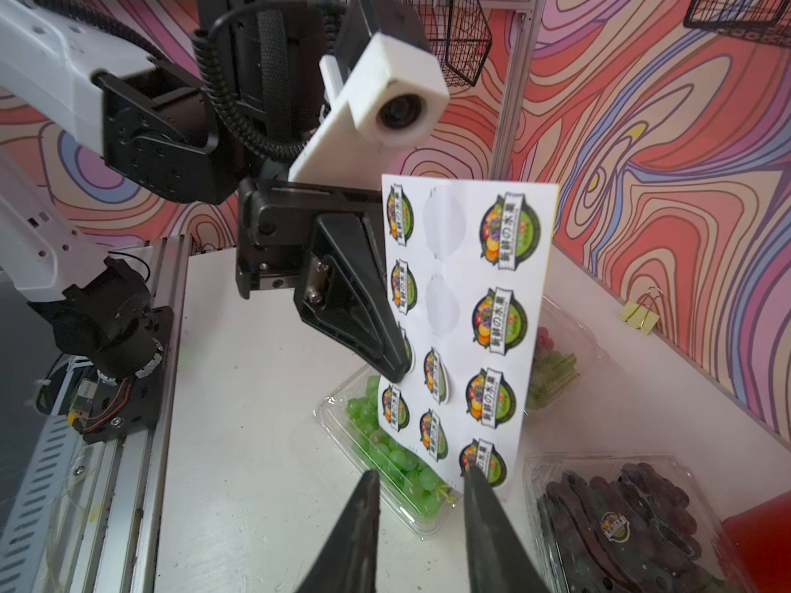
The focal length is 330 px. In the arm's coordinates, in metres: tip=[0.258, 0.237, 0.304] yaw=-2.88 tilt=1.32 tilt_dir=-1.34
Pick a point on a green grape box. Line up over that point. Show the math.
Green grape box: at (372, 451)
Where the gripper would land: below the picture
Error right in the picture ≈ -0.030 m
Error up in the picture ≈ 0.125 m
Picture right, in the arm's axes = (cos(yaw), sin(yaw)) = (cos(-2.88), sin(-2.88)) = (-0.966, -0.259)
Picture up, in the arm's axes = (-sin(yaw), cos(yaw)) = (0.259, -0.966)
Move = error right × picture right + error up × picture up = -0.030 × (-0.966, -0.259) + 0.125 × (0.259, -0.966) = (0.061, -0.113) m
Target = tip + move = (0.258, 0.237) + (0.061, -0.113) = (0.319, 0.124) m
Distance to move = √(0.061² + (-0.113)²) = 0.128 m
Lined up before moving (within 0.02 m)? 0.128 ≥ 0.02, so no
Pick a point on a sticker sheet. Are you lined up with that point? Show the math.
Sticker sheet: at (472, 287)
Where the gripper would land: below the picture
Error right in the picture ≈ 0.013 m
Error up in the picture ≈ 0.049 m
Picture right, in the arm's axes = (cos(yaw), sin(yaw)) = (cos(-2.88), sin(-2.88)) = (-0.966, -0.259)
Picture up, in the arm's axes = (-sin(yaw), cos(yaw)) = (0.259, -0.966)
Move = error right × picture right + error up × picture up = 0.013 × (-0.966, -0.259) + 0.049 × (0.259, -0.966) = (0.000, -0.051) m
Target = tip + move = (0.258, 0.237) + (0.000, -0.051) = (0.258, 0.186) m
Distance to move = √(0.000² + (-0.051)²) = 0.051 m
Lined up (within 0.02 m)? 0.051 ≥ 0.02, so no
